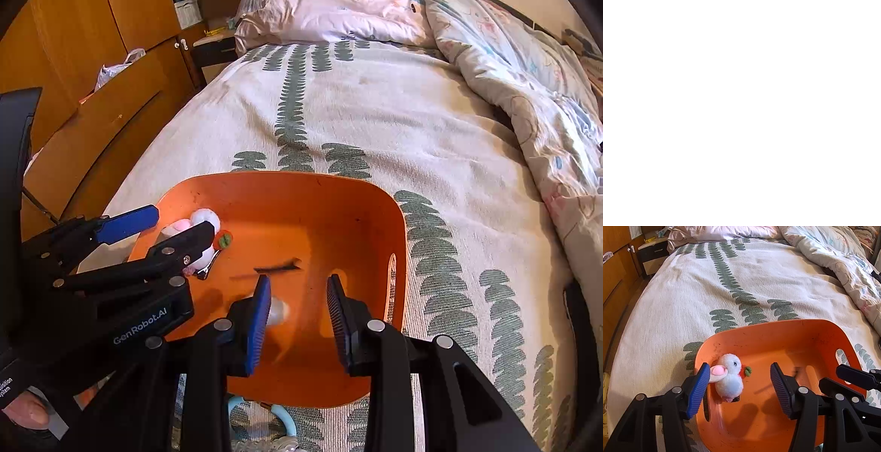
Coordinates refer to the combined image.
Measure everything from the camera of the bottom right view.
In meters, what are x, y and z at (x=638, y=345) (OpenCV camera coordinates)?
(-0.204, 0.016, 0.199)

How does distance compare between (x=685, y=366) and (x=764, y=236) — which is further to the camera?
(x=764, y=236)

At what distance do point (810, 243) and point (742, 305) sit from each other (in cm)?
58.7

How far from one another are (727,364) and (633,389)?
16.9 cm

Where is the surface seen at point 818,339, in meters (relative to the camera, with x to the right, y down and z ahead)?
(0.124, 0.002, 0.189)

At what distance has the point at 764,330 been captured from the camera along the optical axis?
0.167 meters

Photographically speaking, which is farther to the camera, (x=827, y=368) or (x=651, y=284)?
(x=651, y=284)

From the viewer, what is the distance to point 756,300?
0.871 feet

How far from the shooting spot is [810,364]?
0.194m

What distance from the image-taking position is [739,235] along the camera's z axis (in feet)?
1.850

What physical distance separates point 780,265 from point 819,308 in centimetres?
24.0

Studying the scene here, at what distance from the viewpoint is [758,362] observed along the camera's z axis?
19.8 centimetres

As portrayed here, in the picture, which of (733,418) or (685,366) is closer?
(733,418)

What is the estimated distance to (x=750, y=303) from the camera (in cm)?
26.6

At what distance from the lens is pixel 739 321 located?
255 mm

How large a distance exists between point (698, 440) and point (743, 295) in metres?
0.280

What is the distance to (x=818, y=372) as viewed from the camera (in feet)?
0.610
